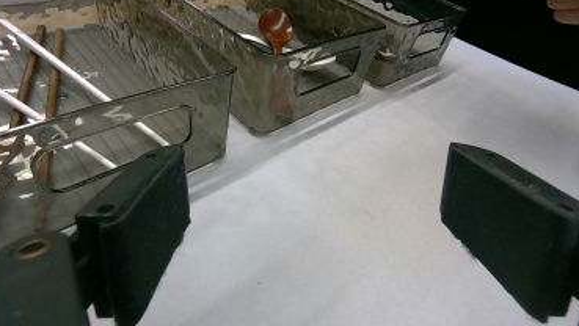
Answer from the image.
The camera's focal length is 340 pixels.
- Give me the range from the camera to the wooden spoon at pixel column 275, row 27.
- 15.0 in
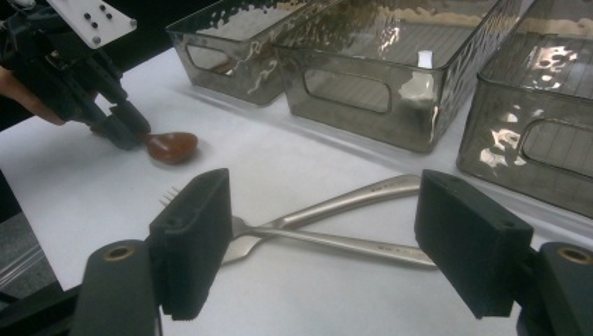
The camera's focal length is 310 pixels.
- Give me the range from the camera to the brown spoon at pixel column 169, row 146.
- 11.5 in
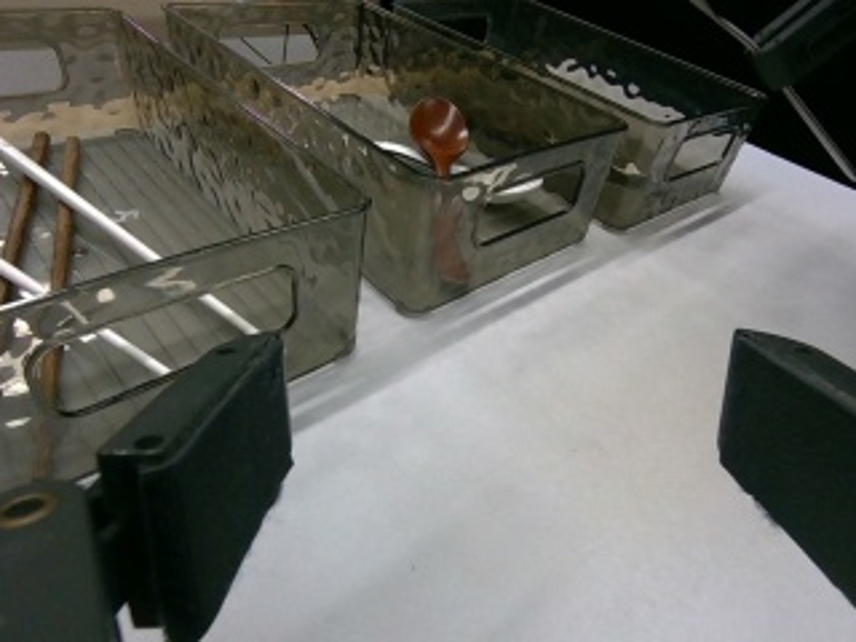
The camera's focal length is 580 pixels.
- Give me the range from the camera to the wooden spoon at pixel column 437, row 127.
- 15.1 in
